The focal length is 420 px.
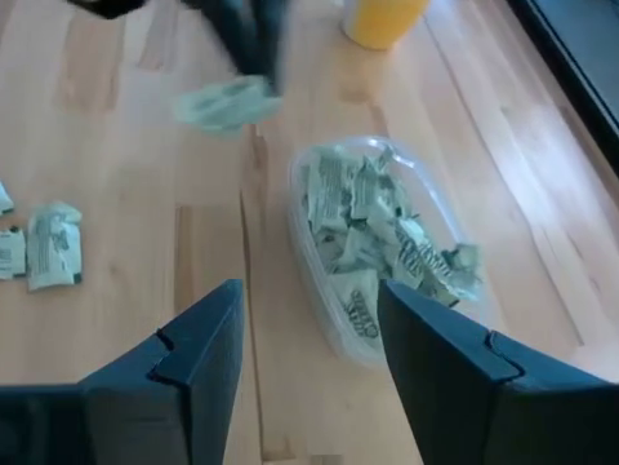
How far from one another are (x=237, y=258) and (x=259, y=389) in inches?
3.11

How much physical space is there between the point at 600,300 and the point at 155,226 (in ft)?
1.058

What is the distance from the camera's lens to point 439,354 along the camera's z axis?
0.079 meters

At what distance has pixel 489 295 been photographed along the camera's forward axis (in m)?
0.299

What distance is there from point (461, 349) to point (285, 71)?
1.105ft

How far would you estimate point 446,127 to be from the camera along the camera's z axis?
38.3 cm

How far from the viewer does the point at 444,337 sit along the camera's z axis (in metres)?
0.077

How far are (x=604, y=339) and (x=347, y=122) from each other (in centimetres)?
24.5

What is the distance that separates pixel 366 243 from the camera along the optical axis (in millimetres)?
236

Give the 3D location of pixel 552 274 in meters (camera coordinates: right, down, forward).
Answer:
(0.181, 0.031, 0.325)

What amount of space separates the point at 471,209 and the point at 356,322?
167 millimetres

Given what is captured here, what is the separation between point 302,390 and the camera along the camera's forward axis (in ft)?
0.757

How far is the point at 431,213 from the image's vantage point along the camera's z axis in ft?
1.060

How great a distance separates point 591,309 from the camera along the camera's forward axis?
316mm

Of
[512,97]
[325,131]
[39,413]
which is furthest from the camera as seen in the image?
[512,97]

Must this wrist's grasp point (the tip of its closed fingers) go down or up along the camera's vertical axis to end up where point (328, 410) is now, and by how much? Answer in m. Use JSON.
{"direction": "down", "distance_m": 0.078}

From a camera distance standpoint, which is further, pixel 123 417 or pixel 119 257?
pixel 119 257

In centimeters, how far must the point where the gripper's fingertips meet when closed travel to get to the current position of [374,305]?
12.5

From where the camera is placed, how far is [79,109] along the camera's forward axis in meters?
0.287

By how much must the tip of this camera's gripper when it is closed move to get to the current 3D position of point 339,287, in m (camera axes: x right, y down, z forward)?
(0.012, 0.011, 0.116)

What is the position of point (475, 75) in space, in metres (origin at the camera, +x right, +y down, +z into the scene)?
(0.168, -0.160, 0.439)

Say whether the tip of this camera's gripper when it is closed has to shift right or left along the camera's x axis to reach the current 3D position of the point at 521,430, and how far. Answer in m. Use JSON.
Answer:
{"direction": "right", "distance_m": 0.025}

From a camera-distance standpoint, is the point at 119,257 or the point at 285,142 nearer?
the point at 119,257

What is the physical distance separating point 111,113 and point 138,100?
0.024m

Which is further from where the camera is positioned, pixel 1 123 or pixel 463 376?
pixel 1 123

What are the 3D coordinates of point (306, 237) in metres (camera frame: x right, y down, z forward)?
(-0.002, 0.002, 0.237)

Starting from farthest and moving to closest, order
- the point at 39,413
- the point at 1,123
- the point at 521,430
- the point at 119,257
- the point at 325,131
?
the point at 325,131 → the point at 1,123 → the point at 119,257 → the point at 521,430 → the point at 39,413
